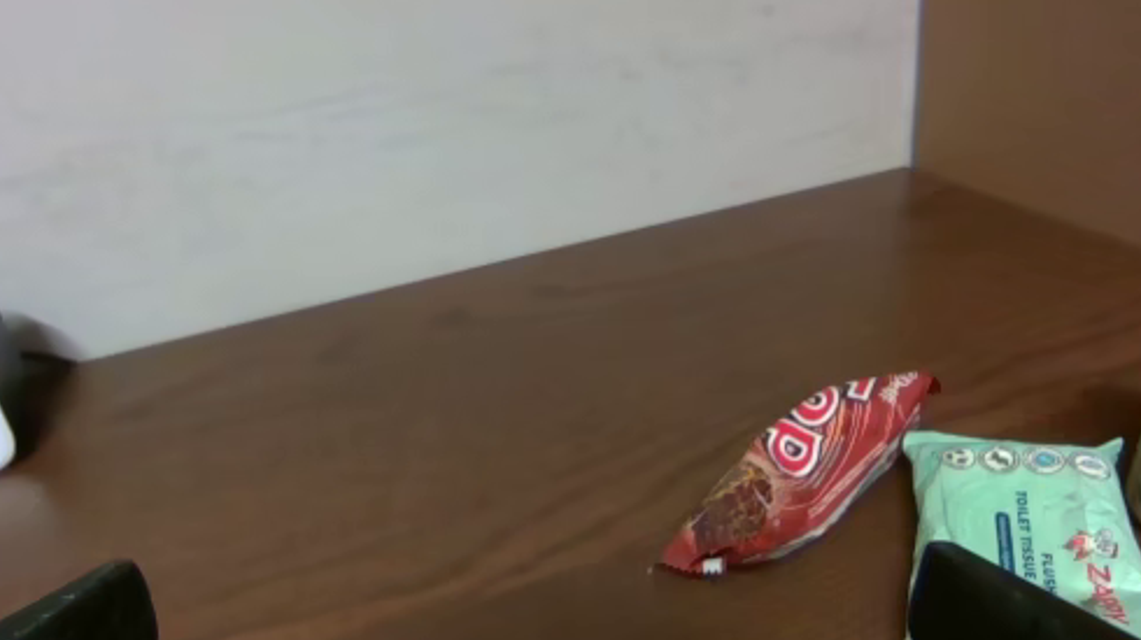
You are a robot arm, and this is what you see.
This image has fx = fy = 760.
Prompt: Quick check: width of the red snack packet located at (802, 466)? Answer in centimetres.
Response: Somewhere near 4.8 centimetres.

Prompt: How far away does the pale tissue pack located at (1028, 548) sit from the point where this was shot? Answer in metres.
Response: Estimated at 0.281 metres.

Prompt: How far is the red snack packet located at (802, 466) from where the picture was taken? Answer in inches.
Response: The depth is 13.7 inches.

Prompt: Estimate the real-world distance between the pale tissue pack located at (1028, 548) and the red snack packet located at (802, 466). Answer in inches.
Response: Looks like 3.6 inches.

